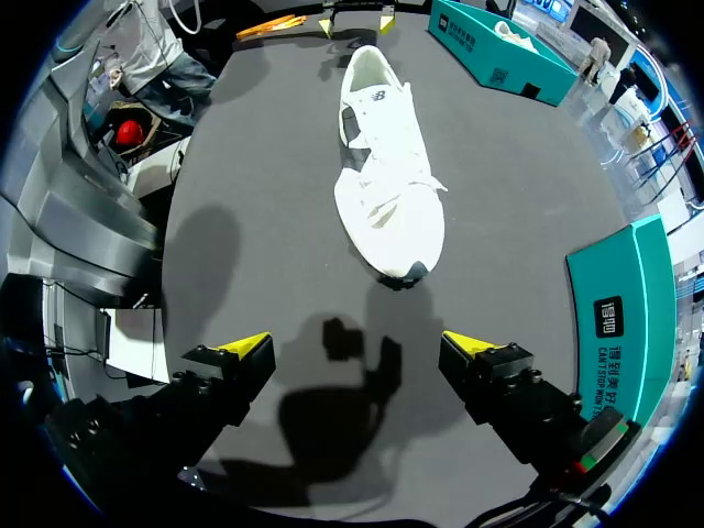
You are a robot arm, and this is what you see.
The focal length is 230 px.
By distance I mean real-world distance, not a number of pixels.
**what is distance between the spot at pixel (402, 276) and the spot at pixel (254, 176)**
about 0.24 m

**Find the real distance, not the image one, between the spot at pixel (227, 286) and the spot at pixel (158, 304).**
about 0.48 m

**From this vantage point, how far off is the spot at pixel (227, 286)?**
about 0.26 m

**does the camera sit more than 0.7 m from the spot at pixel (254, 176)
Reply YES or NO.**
NO

